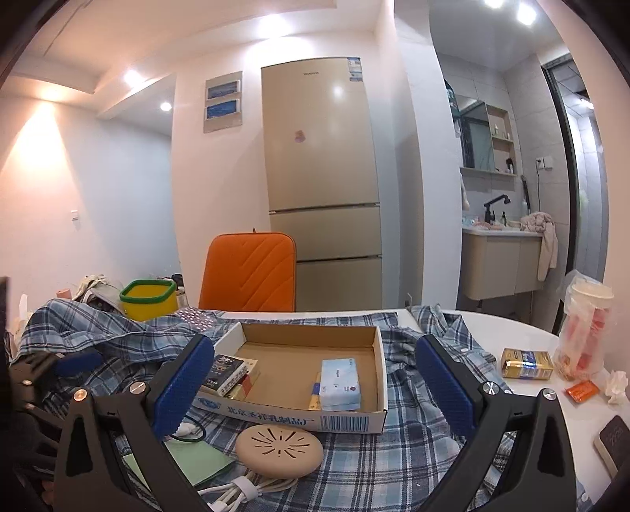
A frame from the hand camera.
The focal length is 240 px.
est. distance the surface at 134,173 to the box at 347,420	340 cm
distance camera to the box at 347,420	20 cm
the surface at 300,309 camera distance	121 cm
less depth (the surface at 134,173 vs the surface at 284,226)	The surface at 284,226
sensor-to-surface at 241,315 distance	54 cm
